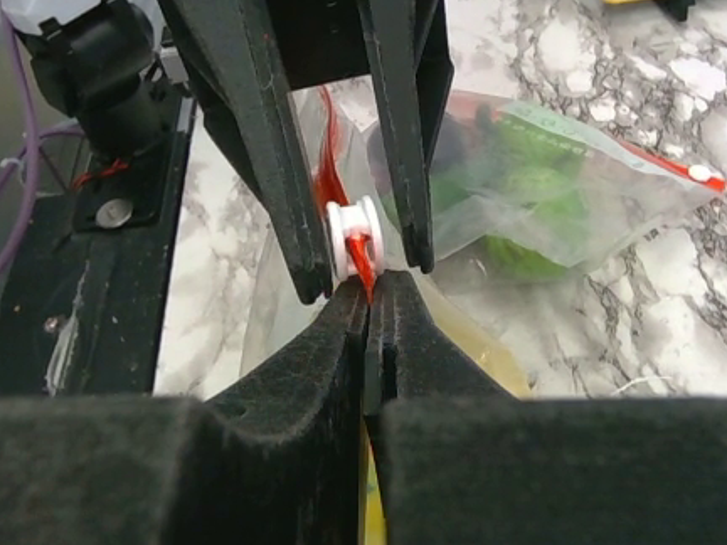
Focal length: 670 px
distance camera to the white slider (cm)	14.2
